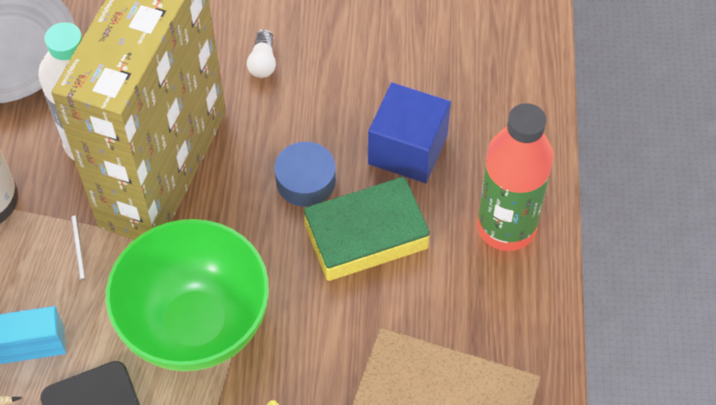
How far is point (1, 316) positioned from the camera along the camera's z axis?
1115mm

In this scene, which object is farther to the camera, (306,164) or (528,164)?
(306,164)

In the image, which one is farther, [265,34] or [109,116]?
[265,34]

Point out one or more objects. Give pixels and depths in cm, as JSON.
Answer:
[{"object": "cylinder", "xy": [305, 174], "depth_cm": 120.6}, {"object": "bulb", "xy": [262, 55], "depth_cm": 126.9}]

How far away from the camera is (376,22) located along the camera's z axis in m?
1.323

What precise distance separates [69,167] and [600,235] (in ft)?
3.303

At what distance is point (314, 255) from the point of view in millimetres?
1192

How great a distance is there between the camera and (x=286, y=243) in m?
1.198

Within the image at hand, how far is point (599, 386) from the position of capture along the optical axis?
1.894 metres

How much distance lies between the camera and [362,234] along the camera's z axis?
3.833ft

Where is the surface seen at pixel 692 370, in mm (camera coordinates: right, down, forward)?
(477, 240, 1906)

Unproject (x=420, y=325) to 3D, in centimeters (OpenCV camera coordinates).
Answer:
(5.4, 10.6, 115.7)

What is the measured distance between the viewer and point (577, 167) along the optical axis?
4.063 feet

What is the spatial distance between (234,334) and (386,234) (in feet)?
0.518

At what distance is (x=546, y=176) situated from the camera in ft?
3.624

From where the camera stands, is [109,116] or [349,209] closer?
[109,116]

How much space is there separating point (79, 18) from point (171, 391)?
0.415 m

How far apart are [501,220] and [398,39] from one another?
0.830 feet
